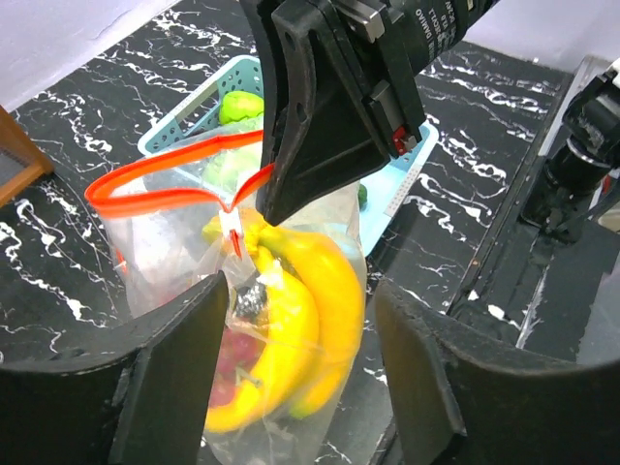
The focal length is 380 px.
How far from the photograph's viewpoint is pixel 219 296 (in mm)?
141

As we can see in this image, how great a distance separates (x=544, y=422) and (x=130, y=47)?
31.52 inches

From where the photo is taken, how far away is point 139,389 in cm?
7.4

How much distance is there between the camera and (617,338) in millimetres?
392

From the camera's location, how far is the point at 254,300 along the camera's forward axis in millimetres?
240

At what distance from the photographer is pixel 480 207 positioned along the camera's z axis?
0.482m

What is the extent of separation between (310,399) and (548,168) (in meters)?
0.434

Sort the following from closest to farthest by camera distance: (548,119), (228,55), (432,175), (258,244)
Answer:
(258,244) → (432,175) → (548,119) → (228,55)

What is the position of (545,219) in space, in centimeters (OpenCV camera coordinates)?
(29.8, -1.9, 46.1)

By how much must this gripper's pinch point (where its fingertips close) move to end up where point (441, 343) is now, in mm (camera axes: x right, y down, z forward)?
(32, 5, -67)

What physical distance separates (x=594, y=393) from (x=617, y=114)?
46.0cm

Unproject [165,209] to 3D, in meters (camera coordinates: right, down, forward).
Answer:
(-0.077, -0.014, 0.211)

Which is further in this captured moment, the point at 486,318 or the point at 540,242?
the point at 540,242

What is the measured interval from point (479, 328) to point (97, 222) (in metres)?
0.471

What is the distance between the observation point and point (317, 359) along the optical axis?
0.877 ft

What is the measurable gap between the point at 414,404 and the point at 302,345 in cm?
16.3

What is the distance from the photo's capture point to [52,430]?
0.054m

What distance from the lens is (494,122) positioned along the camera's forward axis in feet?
1.842

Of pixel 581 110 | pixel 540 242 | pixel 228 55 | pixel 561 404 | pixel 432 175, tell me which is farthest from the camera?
pixel 228 55

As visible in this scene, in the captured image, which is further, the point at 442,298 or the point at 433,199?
the point at 433,199

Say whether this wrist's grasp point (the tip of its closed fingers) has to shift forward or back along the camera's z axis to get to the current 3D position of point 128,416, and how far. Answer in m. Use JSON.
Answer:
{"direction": "back", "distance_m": 0.080}

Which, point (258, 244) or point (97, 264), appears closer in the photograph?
point (258, 244)

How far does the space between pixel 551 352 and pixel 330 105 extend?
365 millimetres

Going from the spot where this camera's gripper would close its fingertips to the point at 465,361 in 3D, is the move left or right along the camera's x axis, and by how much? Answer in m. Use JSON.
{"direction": "right", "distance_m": 0.031}

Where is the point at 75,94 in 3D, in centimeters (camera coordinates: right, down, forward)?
(-37.2, -23.0, 61.2)

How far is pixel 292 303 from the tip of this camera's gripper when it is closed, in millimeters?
105

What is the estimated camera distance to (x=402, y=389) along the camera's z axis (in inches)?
4.22
